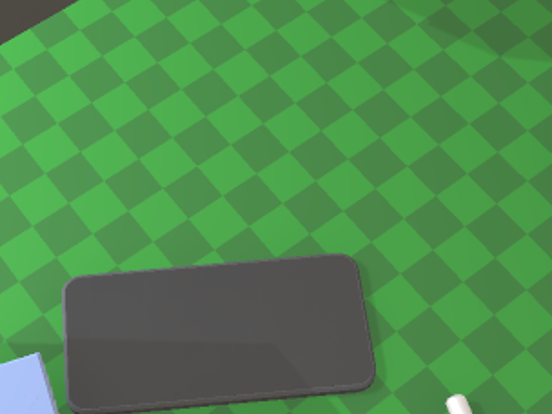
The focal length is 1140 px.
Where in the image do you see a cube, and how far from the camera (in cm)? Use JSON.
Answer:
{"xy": [13, 413], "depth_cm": 50.1}

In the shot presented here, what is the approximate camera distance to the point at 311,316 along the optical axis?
563mm

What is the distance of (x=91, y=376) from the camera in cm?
54.2

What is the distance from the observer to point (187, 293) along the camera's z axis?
0.565m

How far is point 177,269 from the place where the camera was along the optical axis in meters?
0.571

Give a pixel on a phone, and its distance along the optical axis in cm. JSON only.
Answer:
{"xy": [215, 335], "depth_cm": 55.5}

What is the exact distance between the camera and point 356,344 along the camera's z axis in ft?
1.830

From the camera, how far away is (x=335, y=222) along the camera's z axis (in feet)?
1.961

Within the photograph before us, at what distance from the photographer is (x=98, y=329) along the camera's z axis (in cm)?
55.3

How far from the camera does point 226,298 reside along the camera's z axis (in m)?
0.565
